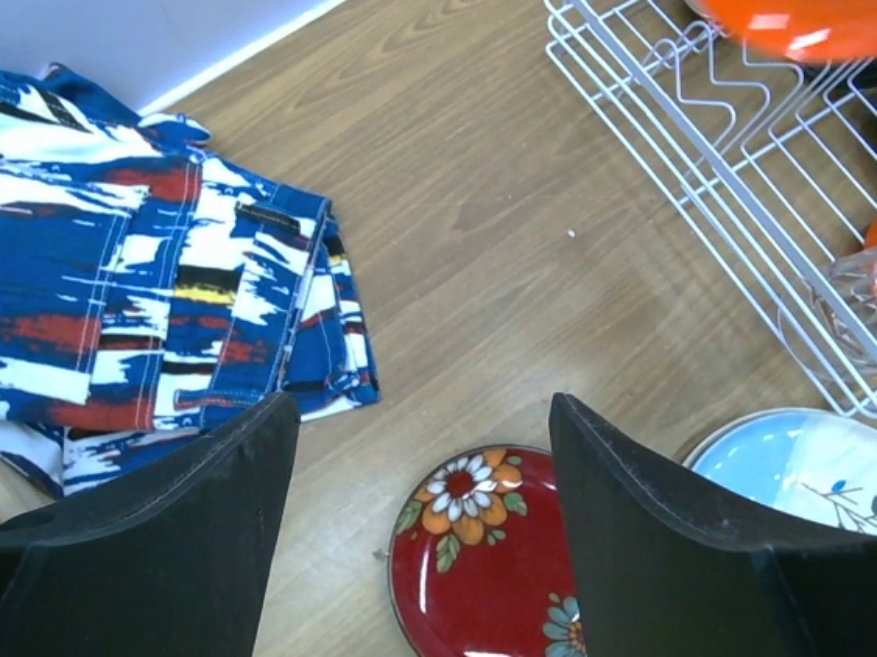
Seen from the wrist camera, the patterned cloth near (140, 285) is offset from the fingertips by 201 millimetres to the left.
Along where the gripper points, the separation between its tips and the patterned cloth near (140, 285) is 206 millimetres.
The left/right displacement of the red plate near (480, 564) relative to the tool tip is 28 millimetres to the right.
Measured along the approach axis, the fingertips are short of the red plate near (480, 564) by 59 millimetres.
